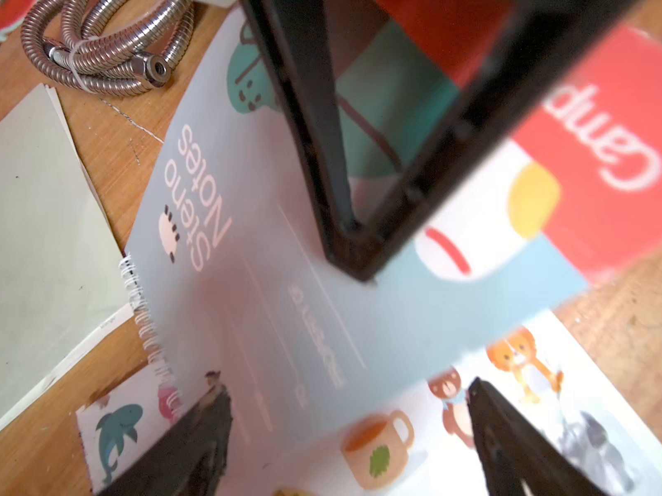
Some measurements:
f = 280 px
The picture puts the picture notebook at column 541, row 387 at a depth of 6in.
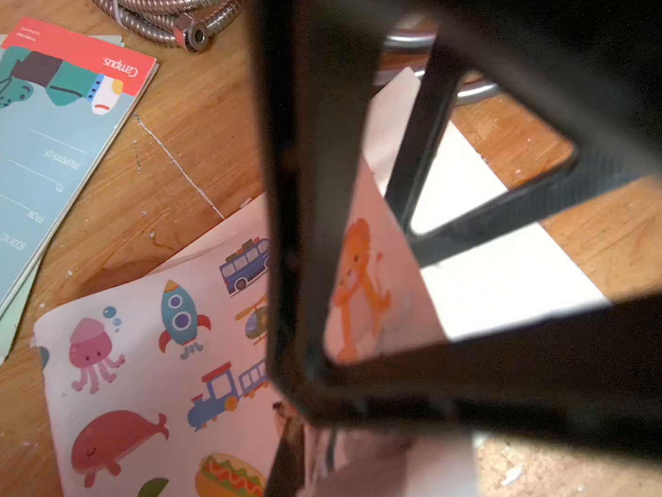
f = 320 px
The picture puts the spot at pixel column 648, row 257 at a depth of 8in.
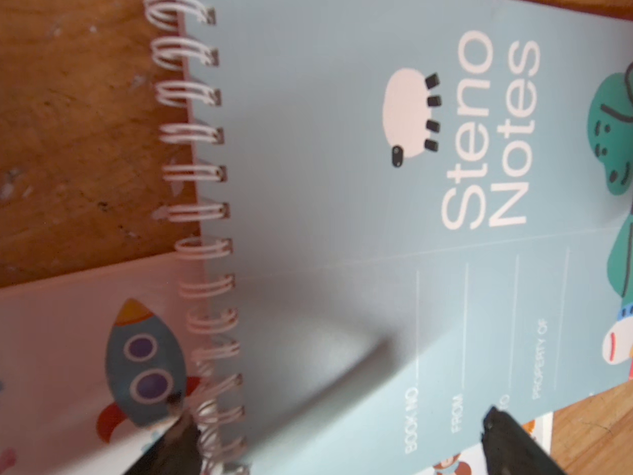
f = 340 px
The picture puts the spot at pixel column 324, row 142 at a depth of 4in.
